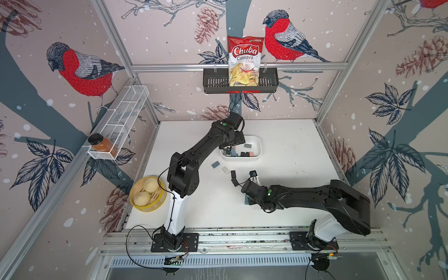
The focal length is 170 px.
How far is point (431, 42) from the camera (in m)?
0.569
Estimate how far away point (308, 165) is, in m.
0.992
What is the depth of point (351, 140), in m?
0.958
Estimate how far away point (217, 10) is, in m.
0.775
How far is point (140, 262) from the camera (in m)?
0.704
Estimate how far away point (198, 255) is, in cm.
71.9
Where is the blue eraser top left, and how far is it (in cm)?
(215, 164), 99.9 cm
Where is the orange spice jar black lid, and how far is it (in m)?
(99, 142), 0.603 m
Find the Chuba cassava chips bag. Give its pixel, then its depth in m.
(245, 53), 0.864 m
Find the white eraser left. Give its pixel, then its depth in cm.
(224, 169), 97.8 cm
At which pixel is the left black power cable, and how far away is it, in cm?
(127, 253), 72.3 cm
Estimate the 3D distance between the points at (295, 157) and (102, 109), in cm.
106.5
